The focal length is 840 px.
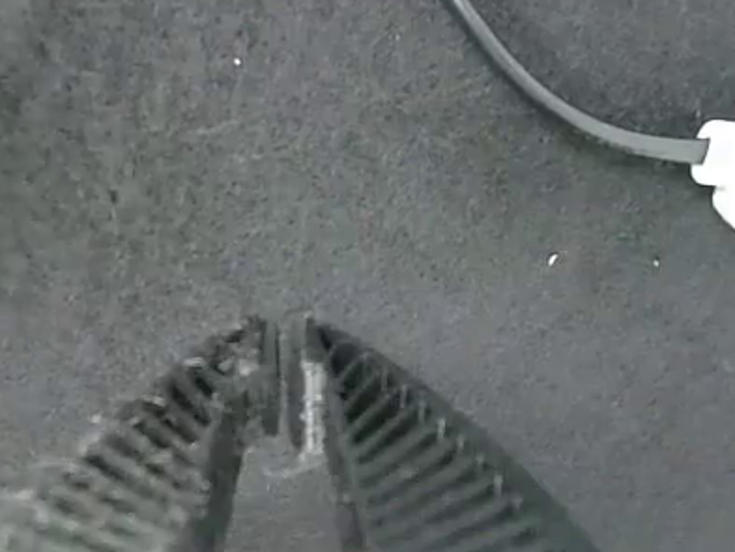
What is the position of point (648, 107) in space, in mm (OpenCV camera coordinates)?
(53, -32, 158)

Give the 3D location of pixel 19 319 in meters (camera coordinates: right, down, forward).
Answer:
(-0.074, 0.009, 0.179)

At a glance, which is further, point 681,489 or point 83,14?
point 681,489

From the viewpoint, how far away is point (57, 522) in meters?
0.090

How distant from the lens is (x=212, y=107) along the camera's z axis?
16.0 cm

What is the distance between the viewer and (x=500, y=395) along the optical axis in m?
0.186

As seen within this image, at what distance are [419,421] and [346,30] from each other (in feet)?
0.260

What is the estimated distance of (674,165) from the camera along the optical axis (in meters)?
0.163

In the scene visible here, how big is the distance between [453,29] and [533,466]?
0.099 meters

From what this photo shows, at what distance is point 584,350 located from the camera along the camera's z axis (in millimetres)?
181

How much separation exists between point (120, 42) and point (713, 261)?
4.88 inches

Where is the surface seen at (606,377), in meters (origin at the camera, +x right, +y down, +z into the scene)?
(0.052, 0.022, 0.183)

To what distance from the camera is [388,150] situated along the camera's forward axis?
16.3cm

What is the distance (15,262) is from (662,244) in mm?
132

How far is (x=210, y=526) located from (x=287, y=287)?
8.2cm

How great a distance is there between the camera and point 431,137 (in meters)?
0.162

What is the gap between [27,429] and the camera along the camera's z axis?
0.190 meters

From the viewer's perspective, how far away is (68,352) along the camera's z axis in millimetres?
182

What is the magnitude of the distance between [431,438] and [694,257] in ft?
0.301

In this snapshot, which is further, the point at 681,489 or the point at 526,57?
the point at 681,489

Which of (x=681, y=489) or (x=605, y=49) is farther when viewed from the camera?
(x=681, y=489)
